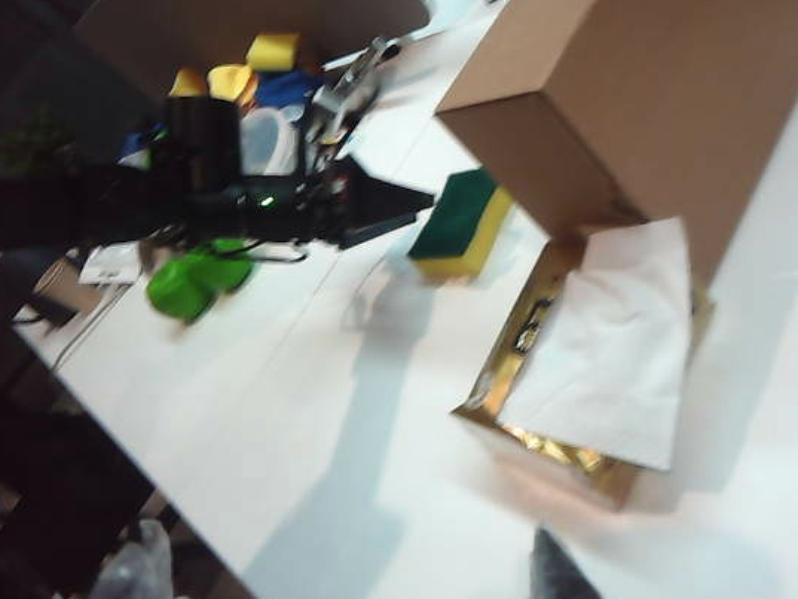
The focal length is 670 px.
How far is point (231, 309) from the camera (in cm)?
87.3
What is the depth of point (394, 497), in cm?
47.3
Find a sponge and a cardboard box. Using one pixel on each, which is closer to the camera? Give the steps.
Sponge: pixel (453, 245), depth ≈ 56.4 cm
Cardboard box: pixel (627, 92), depth ≈ 34.8 cm
Compare the depths: 34.8 < 56.4
Closer: cardboard box
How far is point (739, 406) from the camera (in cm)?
34.9
